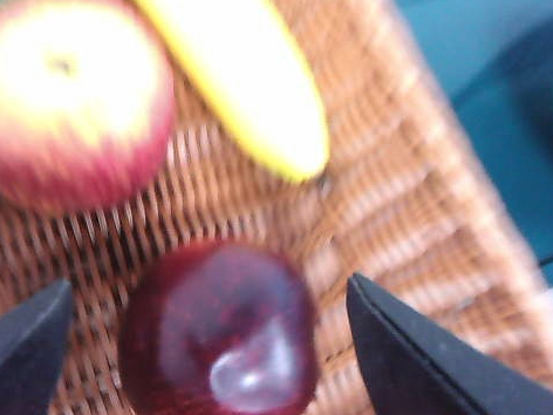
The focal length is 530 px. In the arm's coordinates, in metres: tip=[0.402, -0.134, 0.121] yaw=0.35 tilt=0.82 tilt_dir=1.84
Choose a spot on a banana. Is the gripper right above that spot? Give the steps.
Banana: at (197, 11)
Spot straight below the gripper: (208, 310)
Offset right in the image ≈ -0.004 m
Offset up in the image ≈ 0.107 m
Image right, in the arm's axes = (cos(yaw), sin(yaw)) = (cos(0.35), sin(0.35)) = (0.939, 0.343)
Image up, in the arm's axes = (-sin(yaw), cos(yaw)) = (-0.343, 0.939)
Move = offset right × image right + offset up × image up = -0.004 × (0.939, 0.343) + 0.107 × (-0.343, 0.939) = (-0.040, 0.099) m
Target = tip + move = (0.402, -0.134) + (-0.040, 0.099) = (0.362, -0.035) m
Length of the move = √((-0.040)² + 0.099²) = 0.107 m
Lined up (within 0.02 m)? 0.107 ≥ 0.02, so no
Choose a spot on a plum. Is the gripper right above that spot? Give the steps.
Plum: at (217, 340)
Spot straight below the gripper: (208, 310)
Offset right in the image ≈ 0.002 m
Offset up in the image ≈ -0.008 m
Image right, in the arm's axes = (cos(yaw), sin(yaw)) = (cos(0.35), sin(0.35)) = (0.939, 0.343)
Image up, in the arm's axes = (-sin(yaw), cos(yaw)) = (-0.343, 0.939)
Move = offset right × image right + offset up × image up = 0.002 × (0.939, 0.343) + (-0.008) × (-0.343, 0.939) = (0.005, -0.007) m
Target = tip + move = (0.402, -0.134) + (0.005, -0.007) = (0.407, -0.141) m
Length of the move = √(0.005² + (-0.007)²) = 0.009 m
Lined up (within 0.02 m)? 0.009 < 0.02, so yes
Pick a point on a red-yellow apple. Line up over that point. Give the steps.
Red-yellow apple: at (65, 99)
Spot straight below the gripper: (208, 310)
Offset right in the image ≈ -0.042 m
Offset up in the image ≈ 0.057 m
Image right, in the arm's axes = (cos(yaw), sin(yaw)) = (cos(0.35), sin(0.35)) = (0.939, 0.343)
Image up, in the arm's axes = (-sin(yaw), cos(yaw)) = (-0.343, 0.939)
Move = offset right × image right + offset up × image up = -0.042 × (0.939, 0.343) + 0.057 × (-0.343, 0.939) = (-0.059, 0.039) m
Target = tip + move = (0.402, -0.134) + (-0.059, 0.039) = (0.343, -0.095) m
Length of the move = √((-0.059)² + 0.039²) = 0.071 m
Lined up before the move (within 0.02 m)? 0.071 ≥ 0.02, so no
